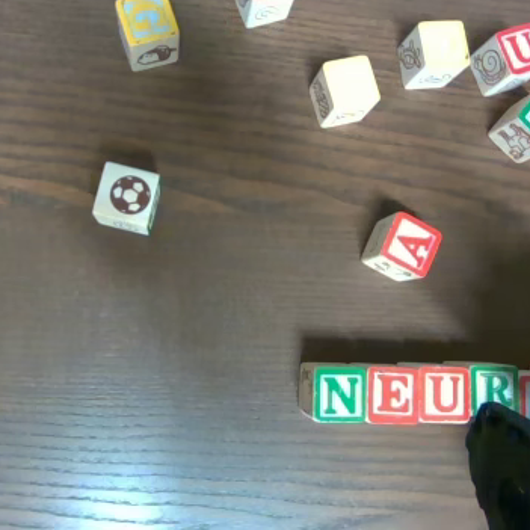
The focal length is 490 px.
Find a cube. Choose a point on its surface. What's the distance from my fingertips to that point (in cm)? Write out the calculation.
Where the fingertips would meet: pixel (222, 432), depth ≈ 9.5 cm
Cube: pixel (402, 246), depth ≈ 27.8 cm
Forward = object depth − fingertip depth = 27.8 − 9.5 = 18.3 cm
Right of the fingertips ≈ 10.0 cm
Down from the fingertips ≈ -4.1 cm
Straight-line distance = √(forward² + right² + down²) = √(18.3² + 10.0² + (-4.1)²) = 21.3 cm
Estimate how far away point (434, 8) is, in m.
0.34
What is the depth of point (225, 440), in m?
0.28
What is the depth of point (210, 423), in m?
0.28
